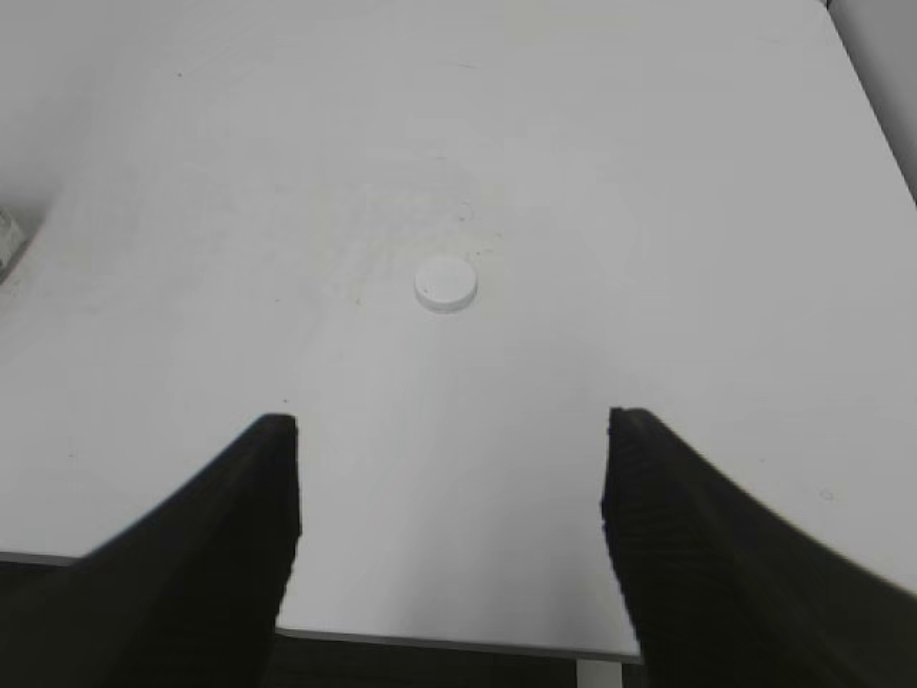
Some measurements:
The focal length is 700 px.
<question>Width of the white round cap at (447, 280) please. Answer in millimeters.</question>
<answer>38</answer>
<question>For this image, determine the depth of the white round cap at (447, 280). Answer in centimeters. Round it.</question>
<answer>44</answer>
